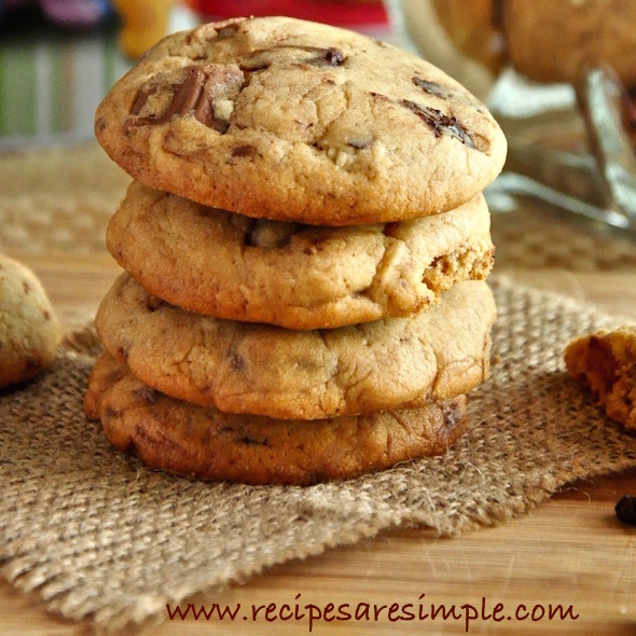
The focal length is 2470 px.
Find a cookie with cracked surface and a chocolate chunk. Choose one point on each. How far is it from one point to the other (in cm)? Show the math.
Cookie with cracked surface: pixel (301, 126), depth ≈ 41.4 cm
Chocolate chunk: pixel (189, 97), depth ≈ 42.1 cm
Gap across the image ≈ 2.0 cm
Depth gap = 42.1 − 41.4 = 0.7 cm
Total distance = √(gap across the image² + depth gap²) = √(2.0² + 0.7²) = 2.1 cm
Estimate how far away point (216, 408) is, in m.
0.423
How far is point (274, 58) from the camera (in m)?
0.434
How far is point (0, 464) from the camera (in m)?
0.427
